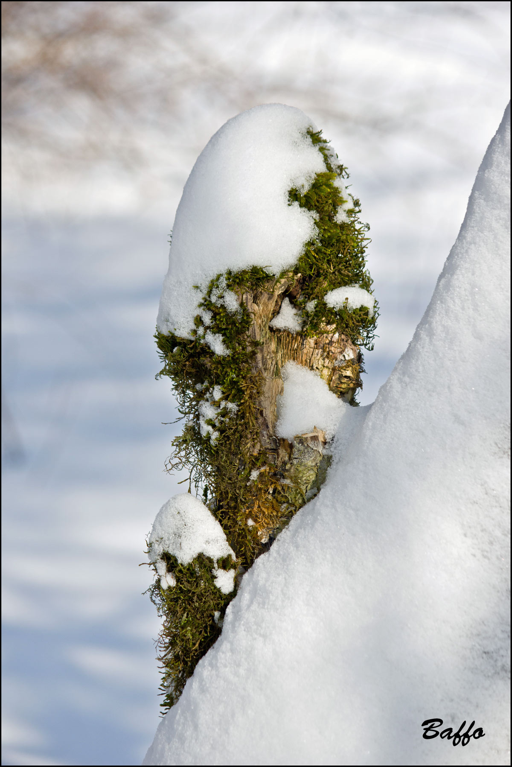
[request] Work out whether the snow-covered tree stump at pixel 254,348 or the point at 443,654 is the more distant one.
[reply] The snow-covered tree stump at pixel 254,348.
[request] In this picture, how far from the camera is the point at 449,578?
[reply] Roughly 41.1 cm.
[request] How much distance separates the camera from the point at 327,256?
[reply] Roughly 49.4 cm.
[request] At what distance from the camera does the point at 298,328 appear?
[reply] Roughly 49.7 cm.
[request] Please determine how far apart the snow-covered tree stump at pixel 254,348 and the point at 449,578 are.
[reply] Roughly 16.7 cm.
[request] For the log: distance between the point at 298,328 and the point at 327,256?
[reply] Roughly 4.5 cm.
